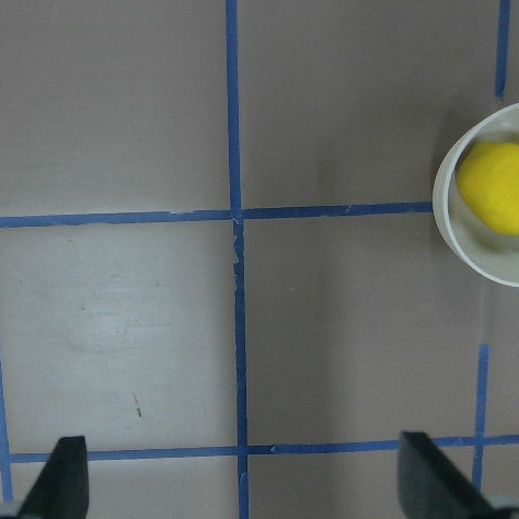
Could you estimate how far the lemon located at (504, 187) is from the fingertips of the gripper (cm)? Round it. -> 38 cm
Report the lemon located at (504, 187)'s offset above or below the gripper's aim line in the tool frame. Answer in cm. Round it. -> Up: 9 cm
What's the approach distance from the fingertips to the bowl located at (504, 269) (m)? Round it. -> 0.30 m
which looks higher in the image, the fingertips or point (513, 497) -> The fingertips
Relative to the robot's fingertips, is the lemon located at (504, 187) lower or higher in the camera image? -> Higher
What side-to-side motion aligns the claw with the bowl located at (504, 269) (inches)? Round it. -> Right: 10 in
